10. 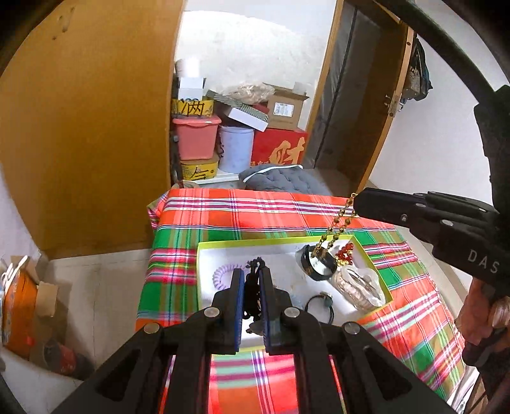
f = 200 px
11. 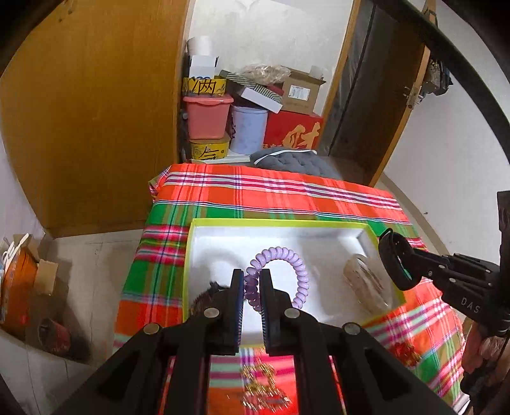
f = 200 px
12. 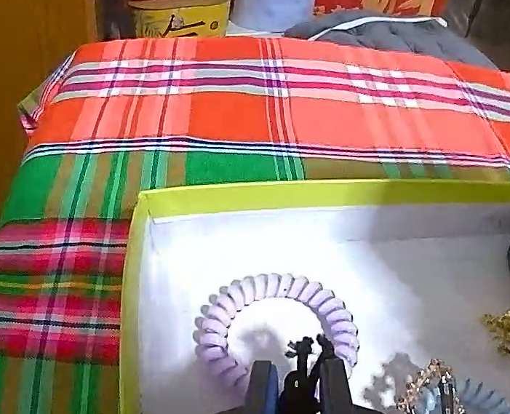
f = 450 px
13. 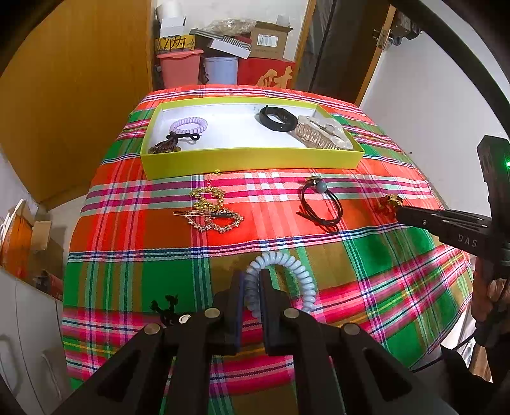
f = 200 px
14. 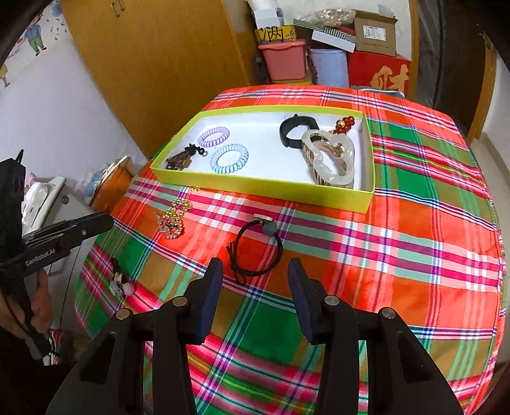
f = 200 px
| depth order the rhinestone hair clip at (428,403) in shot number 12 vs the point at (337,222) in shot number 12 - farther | the point at (337,222) in shot number 12 |
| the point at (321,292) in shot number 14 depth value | 3.2 inches |
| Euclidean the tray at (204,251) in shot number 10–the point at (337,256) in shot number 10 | 8.8 inches |
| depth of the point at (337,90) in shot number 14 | 12.7 inches |
